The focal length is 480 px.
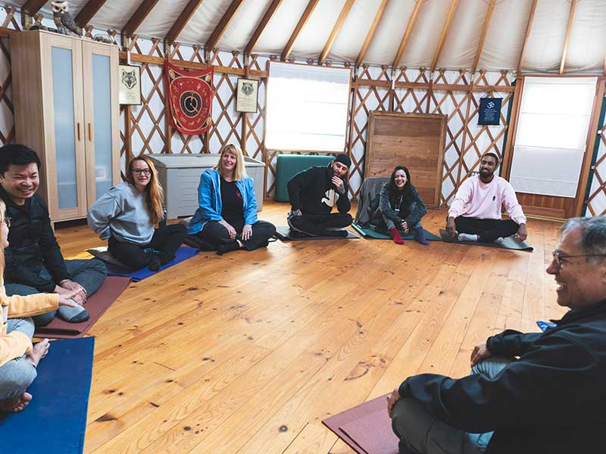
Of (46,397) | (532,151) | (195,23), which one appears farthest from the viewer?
(532,151)

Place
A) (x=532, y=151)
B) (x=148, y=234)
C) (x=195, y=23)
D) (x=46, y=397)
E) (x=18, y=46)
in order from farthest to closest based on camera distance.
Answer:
(x=532, y=151), (x=195, y=23), (x=18, y=46), (x=148, y=234), (x=46, y=397)

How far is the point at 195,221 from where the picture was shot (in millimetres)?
3832

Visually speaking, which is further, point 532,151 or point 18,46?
point 532,151

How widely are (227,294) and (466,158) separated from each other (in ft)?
15.7

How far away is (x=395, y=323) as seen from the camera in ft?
8.21

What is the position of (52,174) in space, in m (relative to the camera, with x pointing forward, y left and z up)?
(4.03, 2.11, 0.44)

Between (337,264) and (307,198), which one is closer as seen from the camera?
(337,264)

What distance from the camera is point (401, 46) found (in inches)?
240

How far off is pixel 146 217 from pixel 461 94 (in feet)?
16.0

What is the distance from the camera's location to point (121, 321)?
2.34 meters

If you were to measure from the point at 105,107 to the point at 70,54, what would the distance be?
54 centimetres

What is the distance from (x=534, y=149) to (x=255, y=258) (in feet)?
14.6

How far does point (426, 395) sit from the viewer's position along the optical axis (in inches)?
45.3

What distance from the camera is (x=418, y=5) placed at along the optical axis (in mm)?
5539

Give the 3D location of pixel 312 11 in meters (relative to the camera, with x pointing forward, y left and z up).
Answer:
(5.54, -0.11, 2.49)

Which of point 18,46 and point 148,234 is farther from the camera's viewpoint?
point 18,46

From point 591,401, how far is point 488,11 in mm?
5645

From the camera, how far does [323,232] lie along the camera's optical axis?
4387 mm

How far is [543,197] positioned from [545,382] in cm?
608

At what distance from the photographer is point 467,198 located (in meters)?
4.46

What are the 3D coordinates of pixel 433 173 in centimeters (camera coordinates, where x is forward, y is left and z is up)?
(658, -179, 73)

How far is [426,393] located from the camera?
1.15 meters
